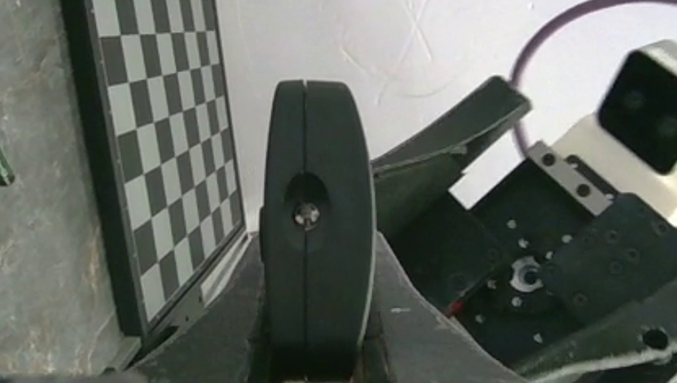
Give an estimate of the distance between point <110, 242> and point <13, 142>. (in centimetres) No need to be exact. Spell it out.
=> twelve centimetres
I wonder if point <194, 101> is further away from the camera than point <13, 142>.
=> yep
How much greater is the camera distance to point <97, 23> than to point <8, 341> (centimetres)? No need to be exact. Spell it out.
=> nine centimetres
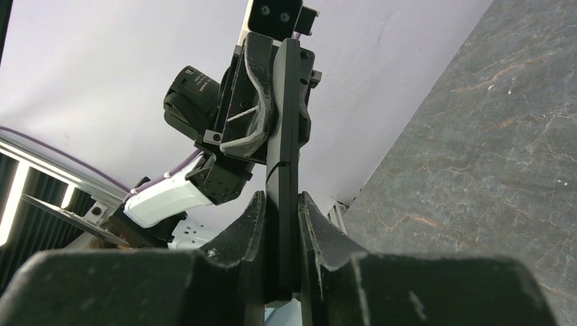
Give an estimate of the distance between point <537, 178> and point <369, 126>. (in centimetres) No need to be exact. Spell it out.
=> forty-five centimetres
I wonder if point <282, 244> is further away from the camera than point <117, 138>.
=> nope
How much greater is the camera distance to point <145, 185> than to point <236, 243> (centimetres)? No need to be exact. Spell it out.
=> thirty-eight centimetres
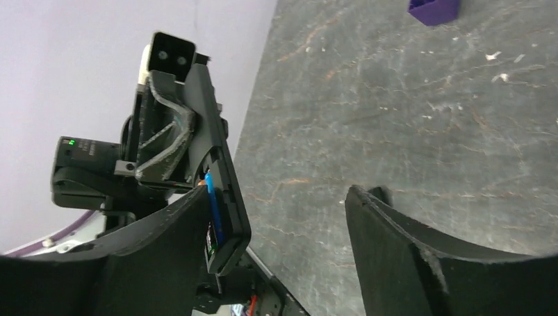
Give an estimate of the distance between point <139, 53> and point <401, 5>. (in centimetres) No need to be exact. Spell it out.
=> fifty-two centimetres
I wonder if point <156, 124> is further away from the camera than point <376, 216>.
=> yep
